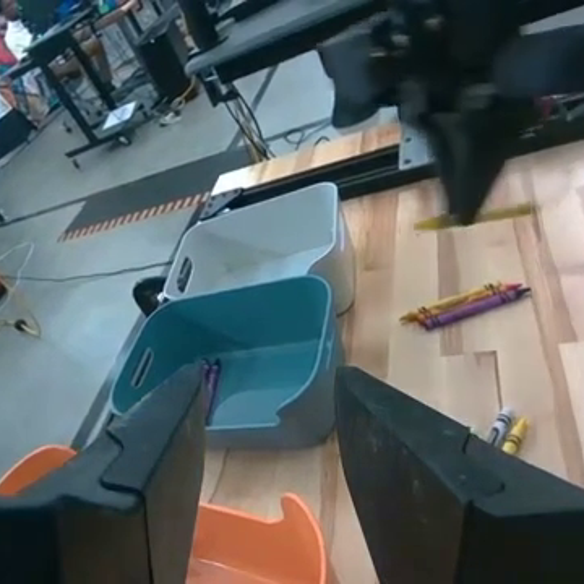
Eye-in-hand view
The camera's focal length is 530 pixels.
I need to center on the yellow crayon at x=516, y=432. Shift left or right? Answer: Right.
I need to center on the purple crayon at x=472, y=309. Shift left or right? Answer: Right.
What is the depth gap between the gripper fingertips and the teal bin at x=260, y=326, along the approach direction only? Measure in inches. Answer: 15.4 in.
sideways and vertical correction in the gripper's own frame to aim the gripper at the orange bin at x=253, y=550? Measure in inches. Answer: Right: 0.4 in; down: 9.0 in.
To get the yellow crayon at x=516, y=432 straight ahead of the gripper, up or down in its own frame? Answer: Down.
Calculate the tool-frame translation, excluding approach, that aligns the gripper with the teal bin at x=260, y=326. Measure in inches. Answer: Right: 1.0 in; down: 6.1 in.
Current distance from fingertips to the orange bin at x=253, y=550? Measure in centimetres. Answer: 29.2 cm.
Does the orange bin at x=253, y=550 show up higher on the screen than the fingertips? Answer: No.
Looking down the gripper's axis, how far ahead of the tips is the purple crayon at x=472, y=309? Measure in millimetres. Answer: 330 mm.
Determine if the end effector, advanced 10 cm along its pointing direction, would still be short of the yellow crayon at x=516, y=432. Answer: Yes.
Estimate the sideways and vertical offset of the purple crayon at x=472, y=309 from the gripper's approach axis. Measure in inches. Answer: Right: 8.1 in; down: 4.4 in.
